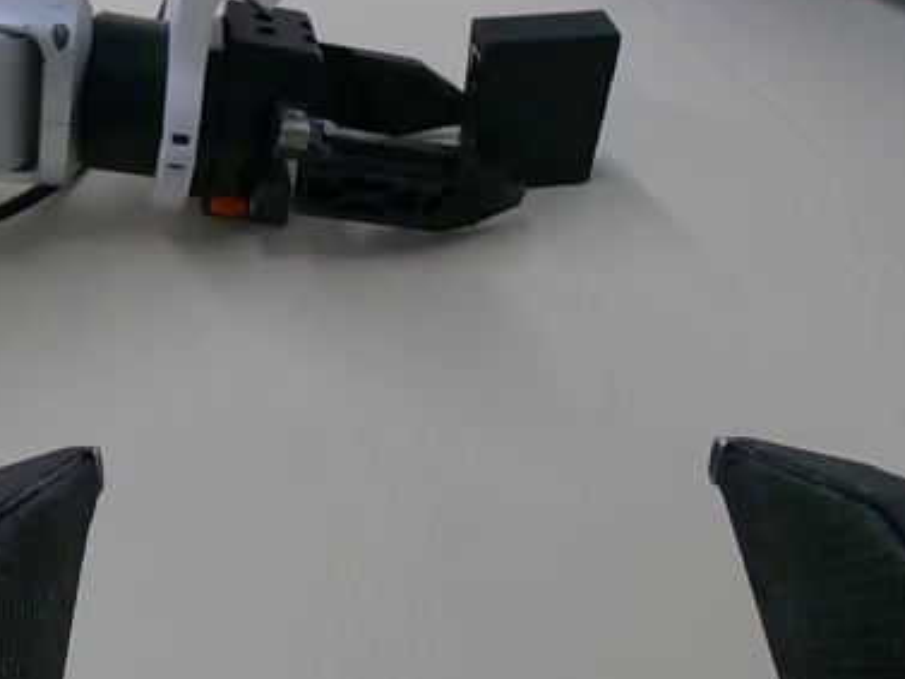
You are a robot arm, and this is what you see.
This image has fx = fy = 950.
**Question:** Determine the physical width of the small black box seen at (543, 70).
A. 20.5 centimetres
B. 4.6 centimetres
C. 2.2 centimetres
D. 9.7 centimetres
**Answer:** B.

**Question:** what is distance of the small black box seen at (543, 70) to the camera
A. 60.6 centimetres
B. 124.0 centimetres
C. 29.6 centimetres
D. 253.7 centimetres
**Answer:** C.

